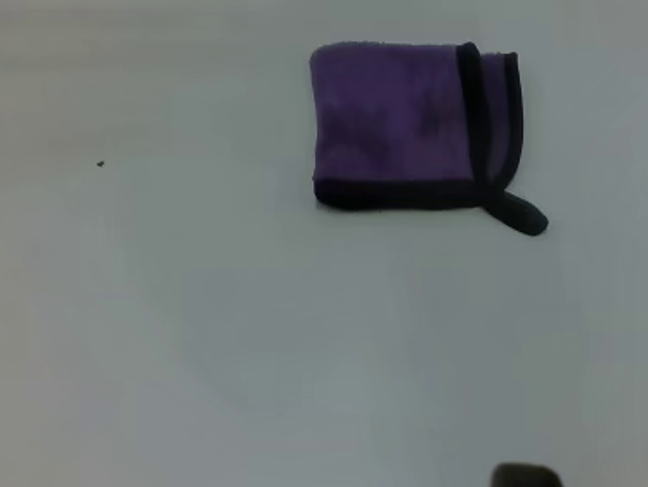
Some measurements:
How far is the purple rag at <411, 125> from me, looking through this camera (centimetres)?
59.4 cm
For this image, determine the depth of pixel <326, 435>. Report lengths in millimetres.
503 mm
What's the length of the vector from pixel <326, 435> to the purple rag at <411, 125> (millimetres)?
189 mm
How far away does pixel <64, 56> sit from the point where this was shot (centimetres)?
64.5 cm
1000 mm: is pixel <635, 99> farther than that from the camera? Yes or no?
No
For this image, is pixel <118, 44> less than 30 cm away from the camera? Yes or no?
No
